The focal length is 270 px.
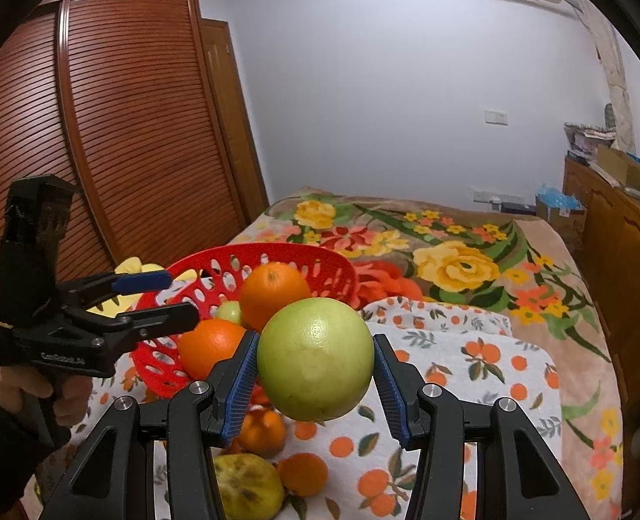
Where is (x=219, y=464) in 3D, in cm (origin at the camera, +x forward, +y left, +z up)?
(13.1, 6.8, -13.9)

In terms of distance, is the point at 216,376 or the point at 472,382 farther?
the point at 472,382

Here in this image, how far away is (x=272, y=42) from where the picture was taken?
161.6 cm

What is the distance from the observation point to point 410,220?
1134mm

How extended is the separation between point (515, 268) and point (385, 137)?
1465mm

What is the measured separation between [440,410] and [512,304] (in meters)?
0.746

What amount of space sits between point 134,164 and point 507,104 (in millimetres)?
2186

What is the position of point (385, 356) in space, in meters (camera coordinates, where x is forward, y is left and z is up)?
(0.098, -0.026, -0.038)

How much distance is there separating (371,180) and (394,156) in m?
0.284

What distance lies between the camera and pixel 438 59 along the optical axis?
4.279 ft

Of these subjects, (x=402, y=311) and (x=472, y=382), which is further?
(x=402, y=311)

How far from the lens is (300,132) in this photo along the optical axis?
2.052 m

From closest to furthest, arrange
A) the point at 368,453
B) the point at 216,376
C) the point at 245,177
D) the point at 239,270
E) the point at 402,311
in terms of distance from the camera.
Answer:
1. the point at 216,376
2. the point at 368,453
3. the point at 239,270
4. the point at 402,311
5. the point at 245,177

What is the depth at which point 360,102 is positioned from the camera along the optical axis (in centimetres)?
172.9

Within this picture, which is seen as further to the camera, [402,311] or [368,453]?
[402,311]

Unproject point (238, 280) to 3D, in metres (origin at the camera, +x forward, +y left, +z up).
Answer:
(0.348, 0.110, -0.028)

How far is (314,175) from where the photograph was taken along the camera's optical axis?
2.249 meters

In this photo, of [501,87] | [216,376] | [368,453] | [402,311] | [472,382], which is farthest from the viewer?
[501,87]

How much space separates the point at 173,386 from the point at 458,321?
56.2 cm

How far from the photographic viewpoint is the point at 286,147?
2185 mm

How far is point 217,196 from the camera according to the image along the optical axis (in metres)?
1.203

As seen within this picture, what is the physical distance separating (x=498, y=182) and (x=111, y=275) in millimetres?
2186

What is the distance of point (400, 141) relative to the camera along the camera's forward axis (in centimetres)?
179.3
